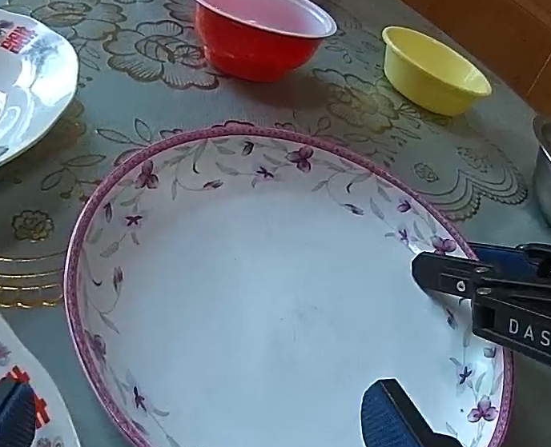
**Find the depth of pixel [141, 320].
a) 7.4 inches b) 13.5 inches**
a

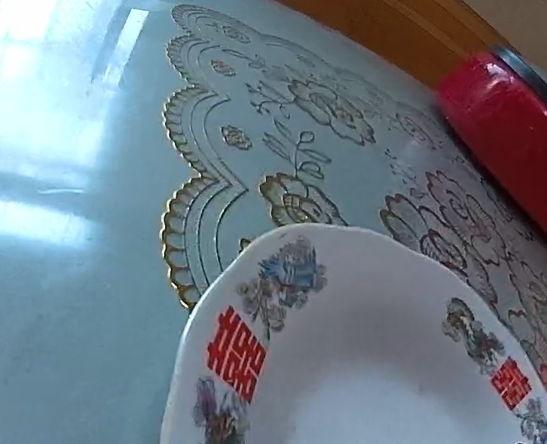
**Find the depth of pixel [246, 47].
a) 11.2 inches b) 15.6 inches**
b

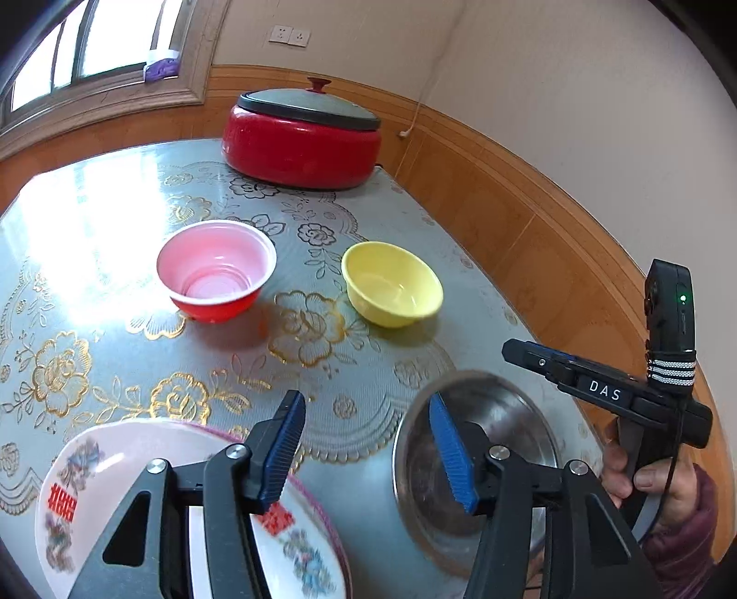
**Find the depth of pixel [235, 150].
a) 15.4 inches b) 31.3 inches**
a

